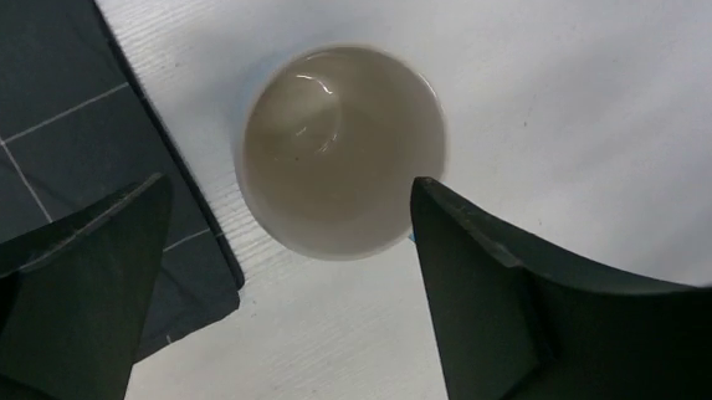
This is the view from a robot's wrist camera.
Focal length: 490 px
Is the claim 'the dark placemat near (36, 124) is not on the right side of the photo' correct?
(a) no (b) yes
(b) yes
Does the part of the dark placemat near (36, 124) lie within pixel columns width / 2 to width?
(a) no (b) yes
(a) no
